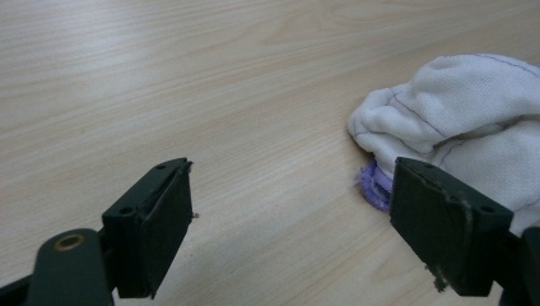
* **Euclidean distance point (466, 24) to the cloth at (465, 120):** 23.8 centimetres
* **nearest to cam (the cloth at (465, 120)|point (415, 36)):** the cloth at (465, 120)
* **point (358, 233) to point (256, 68) straight line:** 13.2 centimetres
* **less depth (point (35, 244) vs point (256, 68)):** point (35, 244)
* **closest to lens, point (98, 161) or point (108, 33):** point (98, 161)
* **point (358, 233) depth estimate:** 14.5 centimetres
